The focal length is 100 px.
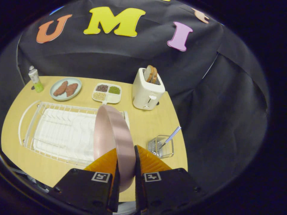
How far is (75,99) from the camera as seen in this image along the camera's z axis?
42.9 cm

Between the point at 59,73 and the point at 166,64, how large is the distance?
0.821 m

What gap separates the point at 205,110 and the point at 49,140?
1063mm

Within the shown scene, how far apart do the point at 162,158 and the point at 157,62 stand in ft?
2.184

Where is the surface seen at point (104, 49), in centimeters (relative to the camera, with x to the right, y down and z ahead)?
(-22.4, -41.5, 45.2)

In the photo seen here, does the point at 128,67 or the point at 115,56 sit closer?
the point at 115,56

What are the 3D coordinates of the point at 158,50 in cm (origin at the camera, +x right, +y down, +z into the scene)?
(11.9, -42.6, 52.1)

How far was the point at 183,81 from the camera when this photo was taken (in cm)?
77.3

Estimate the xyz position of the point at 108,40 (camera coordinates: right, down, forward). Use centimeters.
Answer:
(-18.1, -46.0, 40.5)

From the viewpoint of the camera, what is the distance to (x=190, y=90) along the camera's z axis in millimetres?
871

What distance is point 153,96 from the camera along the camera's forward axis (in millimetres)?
450

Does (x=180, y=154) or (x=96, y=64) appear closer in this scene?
(x=180, y=154)

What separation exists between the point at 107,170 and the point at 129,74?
680 mm

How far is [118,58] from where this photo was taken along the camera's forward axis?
53.4 cm

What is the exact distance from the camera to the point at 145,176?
0.202 feet

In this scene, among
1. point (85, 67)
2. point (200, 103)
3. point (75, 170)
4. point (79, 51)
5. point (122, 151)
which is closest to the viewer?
point (75, 170)

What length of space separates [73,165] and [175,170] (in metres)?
0.374

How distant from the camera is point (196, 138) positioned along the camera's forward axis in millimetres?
761

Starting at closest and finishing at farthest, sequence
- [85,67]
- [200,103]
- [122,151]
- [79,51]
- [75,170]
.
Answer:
[75,170]
[122,151]
[79,51]
[85,67]
[200,103]

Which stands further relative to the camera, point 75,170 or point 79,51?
point 79,51

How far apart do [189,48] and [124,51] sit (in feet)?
1.533

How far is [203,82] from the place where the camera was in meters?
0.736

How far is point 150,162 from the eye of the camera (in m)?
0.093
